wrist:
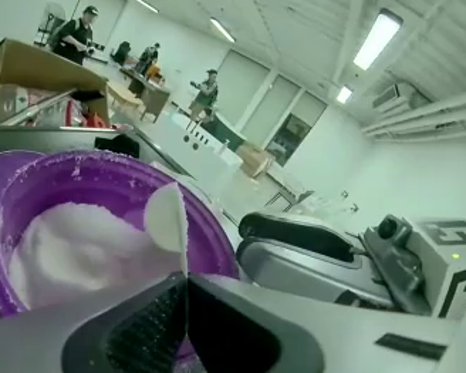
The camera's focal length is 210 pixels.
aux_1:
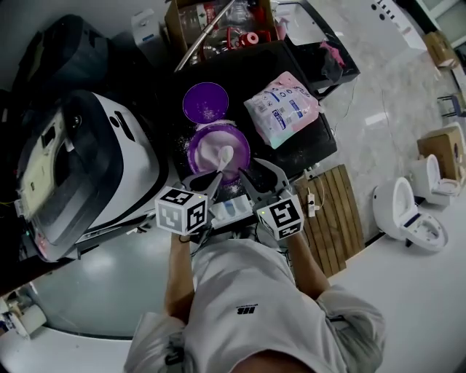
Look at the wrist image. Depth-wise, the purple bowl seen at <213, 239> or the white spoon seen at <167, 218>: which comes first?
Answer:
white spoon
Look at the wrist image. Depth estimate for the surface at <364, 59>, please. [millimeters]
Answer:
2002
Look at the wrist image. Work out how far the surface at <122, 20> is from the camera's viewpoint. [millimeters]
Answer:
3818
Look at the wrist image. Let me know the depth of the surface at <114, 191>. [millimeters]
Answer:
191
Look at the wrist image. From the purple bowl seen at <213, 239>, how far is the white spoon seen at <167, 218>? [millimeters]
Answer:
73
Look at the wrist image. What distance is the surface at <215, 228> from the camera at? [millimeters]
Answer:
193
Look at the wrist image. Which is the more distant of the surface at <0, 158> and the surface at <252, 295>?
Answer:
surface at <0, 158>
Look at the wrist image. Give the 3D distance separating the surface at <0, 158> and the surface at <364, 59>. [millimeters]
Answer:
2848
